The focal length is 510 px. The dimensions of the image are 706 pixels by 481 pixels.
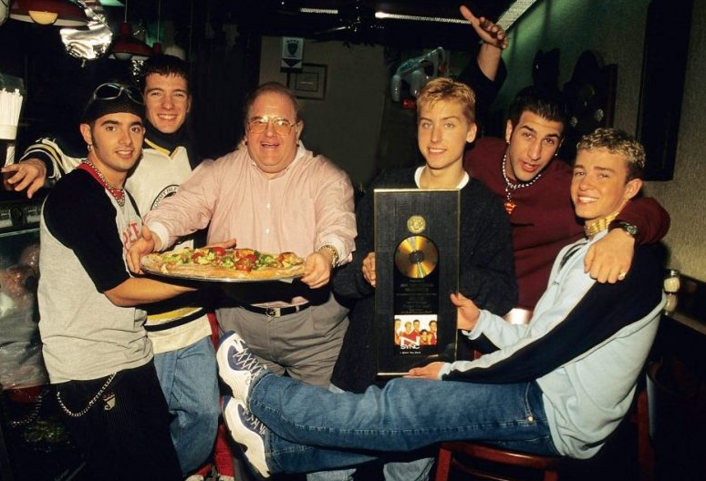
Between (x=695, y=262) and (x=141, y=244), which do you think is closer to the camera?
(x=141, y=244)

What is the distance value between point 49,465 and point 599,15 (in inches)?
189

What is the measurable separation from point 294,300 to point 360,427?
668mm

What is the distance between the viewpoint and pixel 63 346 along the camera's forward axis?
5.69ft

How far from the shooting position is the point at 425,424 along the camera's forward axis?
173 centimetres

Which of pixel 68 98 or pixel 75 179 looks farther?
pixel 68 98

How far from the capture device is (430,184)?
1.97 m

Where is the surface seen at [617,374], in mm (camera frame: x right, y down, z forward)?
(824, 420, 1591)

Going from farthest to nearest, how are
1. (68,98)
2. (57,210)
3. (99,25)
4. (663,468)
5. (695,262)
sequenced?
1. (68,98)
2. (99,25)
3. (695,262)
4. (57,210)
5. (663,468)

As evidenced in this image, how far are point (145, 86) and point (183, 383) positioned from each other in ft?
4.47

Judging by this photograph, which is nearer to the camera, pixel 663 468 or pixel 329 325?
pixel 663 468

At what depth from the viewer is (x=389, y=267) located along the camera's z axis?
1782 millimetres

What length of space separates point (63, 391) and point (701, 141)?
3.12m

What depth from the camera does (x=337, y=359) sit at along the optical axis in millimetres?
2075

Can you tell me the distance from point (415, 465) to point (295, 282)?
893 millimetres

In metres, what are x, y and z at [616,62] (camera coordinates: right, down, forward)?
(2.00, -1.36, 3.89)

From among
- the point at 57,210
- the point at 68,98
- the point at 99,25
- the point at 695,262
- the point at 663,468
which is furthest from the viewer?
the point at 68,98

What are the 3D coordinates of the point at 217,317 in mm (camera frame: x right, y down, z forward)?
(-627, 357, 2374)

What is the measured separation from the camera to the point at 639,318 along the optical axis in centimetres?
154

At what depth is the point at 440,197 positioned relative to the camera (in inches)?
68.5

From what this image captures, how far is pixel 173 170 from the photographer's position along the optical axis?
228cm

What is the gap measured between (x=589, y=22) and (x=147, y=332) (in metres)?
4.33

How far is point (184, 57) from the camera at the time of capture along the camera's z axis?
7.03m
